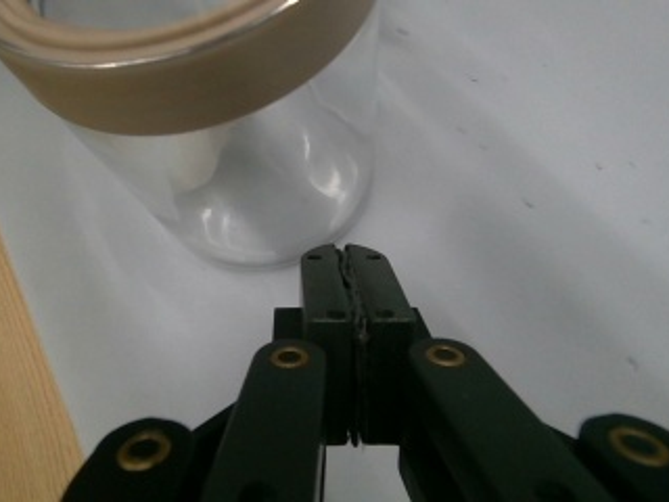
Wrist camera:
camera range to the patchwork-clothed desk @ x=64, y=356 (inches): not in this picture
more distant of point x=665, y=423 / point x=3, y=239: point x=3, y=239
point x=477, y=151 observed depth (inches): 6.4
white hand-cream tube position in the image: not visible
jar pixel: x=258, y=166
